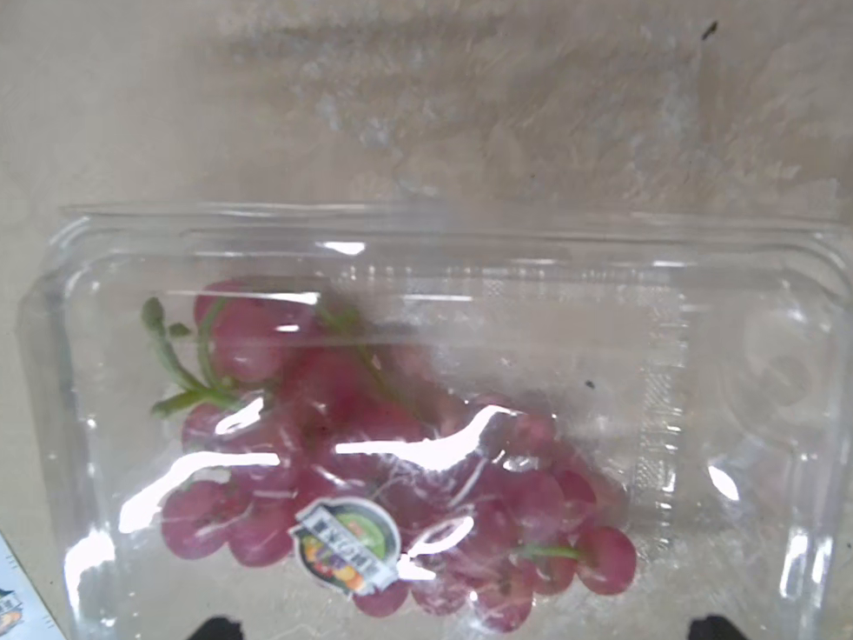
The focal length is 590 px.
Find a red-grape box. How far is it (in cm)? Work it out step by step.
Pixel: (769, 442)
Edges: (47, 498), (837, 533)
Apparent span = √((837 − 47)² + (533 − 498)²) = 791 px
True span ≈ 27.1 cm
Depth = focal length × true span ÷ apparent span = 590 × 27.1 ÷ 791 = 20.2 cm
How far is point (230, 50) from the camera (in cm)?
16.8
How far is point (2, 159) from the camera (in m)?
0.18
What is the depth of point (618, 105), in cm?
16.6
